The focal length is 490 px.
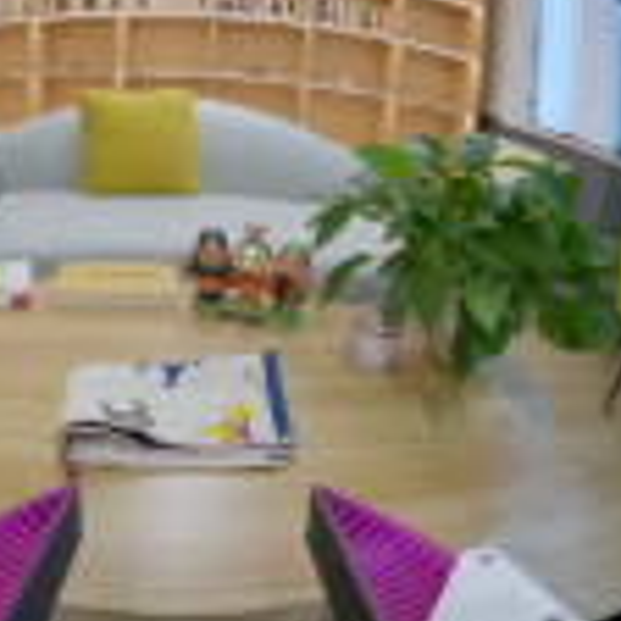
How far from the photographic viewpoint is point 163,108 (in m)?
1.475

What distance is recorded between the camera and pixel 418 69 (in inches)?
118.12

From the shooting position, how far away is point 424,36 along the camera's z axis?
2.881m

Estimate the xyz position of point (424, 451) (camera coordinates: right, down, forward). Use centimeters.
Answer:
(14.0, 16.3, 54.8)

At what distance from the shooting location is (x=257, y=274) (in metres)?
0.734

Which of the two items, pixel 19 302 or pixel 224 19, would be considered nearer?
pixel 19 302

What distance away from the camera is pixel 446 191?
0.586 metres

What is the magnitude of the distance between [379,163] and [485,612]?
542 mm

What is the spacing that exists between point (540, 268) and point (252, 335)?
419 mm

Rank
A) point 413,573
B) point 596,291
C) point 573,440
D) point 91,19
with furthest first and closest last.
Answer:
1. point 91,19
2. point 573,440
3. point 596,291
4. point 413,573

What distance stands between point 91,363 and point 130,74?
2630 millimetres

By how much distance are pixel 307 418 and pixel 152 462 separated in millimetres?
193

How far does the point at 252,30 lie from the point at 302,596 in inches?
121.22

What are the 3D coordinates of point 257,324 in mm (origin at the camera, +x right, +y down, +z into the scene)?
(-80, 21, 749)

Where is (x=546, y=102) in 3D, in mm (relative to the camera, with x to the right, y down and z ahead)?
(1680, -1355, 2771)

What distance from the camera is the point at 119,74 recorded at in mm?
2527

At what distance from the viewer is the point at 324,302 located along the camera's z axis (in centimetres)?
71.4

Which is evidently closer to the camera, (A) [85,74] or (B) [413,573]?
(B) [413,573]

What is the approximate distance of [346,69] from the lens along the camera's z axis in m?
2.931

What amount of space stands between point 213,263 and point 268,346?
15.5 cm

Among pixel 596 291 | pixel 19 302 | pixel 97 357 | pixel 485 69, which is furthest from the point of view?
pixel 485 69

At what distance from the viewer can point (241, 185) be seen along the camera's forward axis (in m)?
1.670
